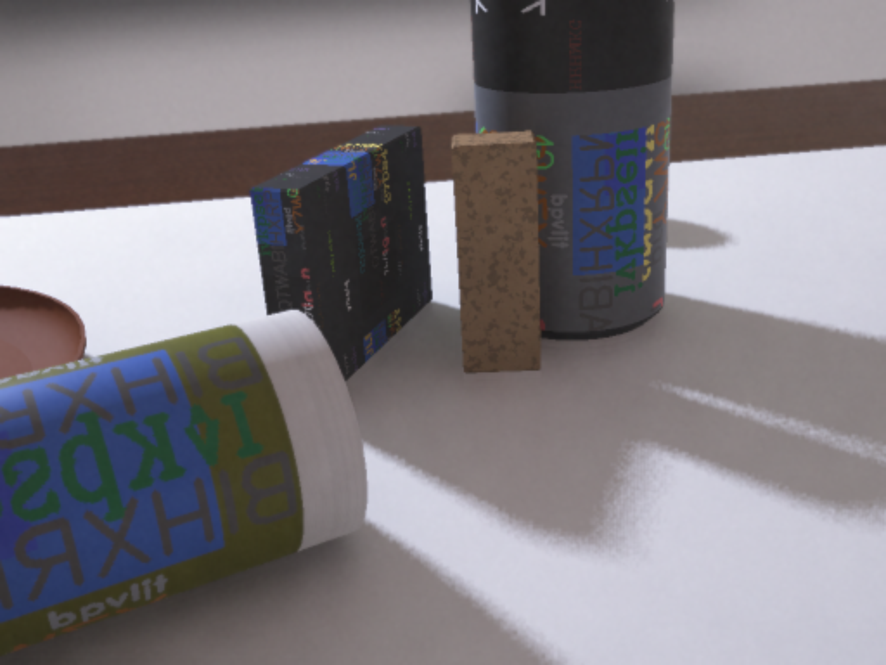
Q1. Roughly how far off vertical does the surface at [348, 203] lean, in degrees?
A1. 0

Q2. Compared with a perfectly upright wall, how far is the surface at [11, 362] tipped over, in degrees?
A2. 90

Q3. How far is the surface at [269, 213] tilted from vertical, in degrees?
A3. 0

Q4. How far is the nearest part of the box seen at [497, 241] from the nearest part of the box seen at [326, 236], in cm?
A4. 3

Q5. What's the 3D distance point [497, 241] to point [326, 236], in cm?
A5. 5

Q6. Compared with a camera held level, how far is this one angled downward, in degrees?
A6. 23

